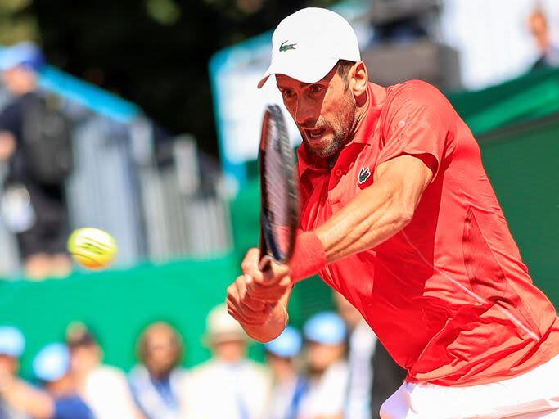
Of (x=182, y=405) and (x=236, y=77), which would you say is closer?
(x=182, y=405)

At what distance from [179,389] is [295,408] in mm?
1587

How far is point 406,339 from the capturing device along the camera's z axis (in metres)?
7.66

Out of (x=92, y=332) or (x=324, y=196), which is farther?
(x=92, y=332)

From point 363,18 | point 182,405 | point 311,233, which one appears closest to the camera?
point 311,233

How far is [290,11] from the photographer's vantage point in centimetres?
3694

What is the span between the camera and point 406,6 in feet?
63.1

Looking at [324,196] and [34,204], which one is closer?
[324,196]

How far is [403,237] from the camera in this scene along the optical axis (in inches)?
286

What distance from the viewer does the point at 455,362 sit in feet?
24.3

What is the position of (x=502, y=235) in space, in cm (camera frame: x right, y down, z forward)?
(77, 9, 747)

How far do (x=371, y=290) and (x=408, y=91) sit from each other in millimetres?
749

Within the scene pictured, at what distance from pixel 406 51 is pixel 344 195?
34.2ft

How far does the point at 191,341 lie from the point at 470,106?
6772 millimetres

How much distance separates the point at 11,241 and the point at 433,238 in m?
16.5

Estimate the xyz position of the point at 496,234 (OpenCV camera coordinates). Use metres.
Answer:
(0.74, 0.09, 7.44)

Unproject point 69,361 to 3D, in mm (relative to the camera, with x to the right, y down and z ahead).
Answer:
(-1733, 1256, 17913)

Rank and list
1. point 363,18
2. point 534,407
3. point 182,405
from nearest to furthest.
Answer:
point 534,407 → point 182,405 → point 363,18

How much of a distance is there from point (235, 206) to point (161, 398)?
240 cm

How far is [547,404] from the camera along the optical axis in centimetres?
735

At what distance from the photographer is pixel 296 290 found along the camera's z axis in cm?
1822

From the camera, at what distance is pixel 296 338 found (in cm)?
1756

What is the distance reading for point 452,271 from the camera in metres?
7.27
